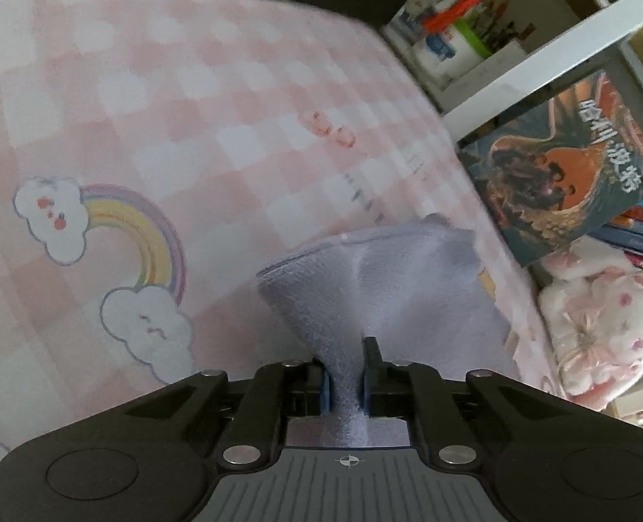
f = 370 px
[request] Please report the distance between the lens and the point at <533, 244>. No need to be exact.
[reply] roughly 378 millimeters
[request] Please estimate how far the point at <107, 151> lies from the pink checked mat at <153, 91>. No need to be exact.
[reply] roughly 50 millimeters
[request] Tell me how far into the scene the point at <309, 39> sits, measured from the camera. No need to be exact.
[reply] roughly 303 millimeters
